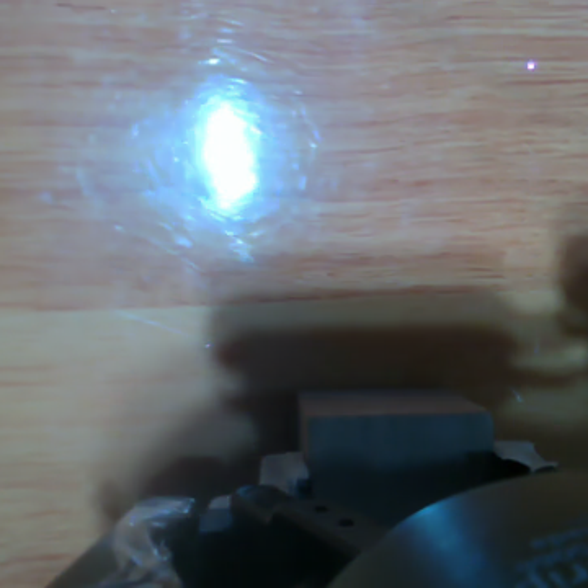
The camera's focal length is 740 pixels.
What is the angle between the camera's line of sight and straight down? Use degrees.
7

